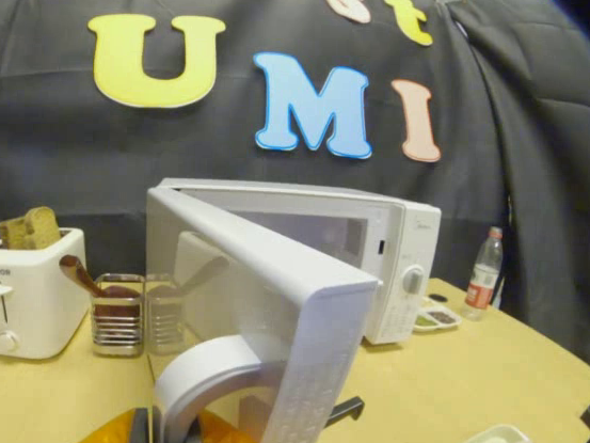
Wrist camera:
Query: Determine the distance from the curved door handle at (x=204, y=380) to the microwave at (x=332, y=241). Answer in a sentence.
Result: Taking depth into account, the curved door handle at (x=204, y=380) and the microwave at (x=332, y=241) are 0.470 m apart.
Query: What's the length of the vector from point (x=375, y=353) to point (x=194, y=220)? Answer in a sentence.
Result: The Euclidean distance from point (x=375, y=353) to point (x=194, y=220) measures 0.474 m.
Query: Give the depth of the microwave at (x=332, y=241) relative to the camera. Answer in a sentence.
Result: The depth of the microwave at (x=332, y=241) is 0.563 m.
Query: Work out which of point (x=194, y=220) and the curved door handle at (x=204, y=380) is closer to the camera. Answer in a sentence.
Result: Between point (x=194, y=220) and the curved door handle at (x=204, y=380), the one closer to the camera is the curved door handle at (x=204, y=380).
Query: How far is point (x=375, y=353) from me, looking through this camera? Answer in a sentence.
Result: The photo places point (x=375, y=353) at a depth of 0.539 m.
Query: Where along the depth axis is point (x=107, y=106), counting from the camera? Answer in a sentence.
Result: From the viewpoint of this photo, point (x=107, y=106) is 0.657 m away.
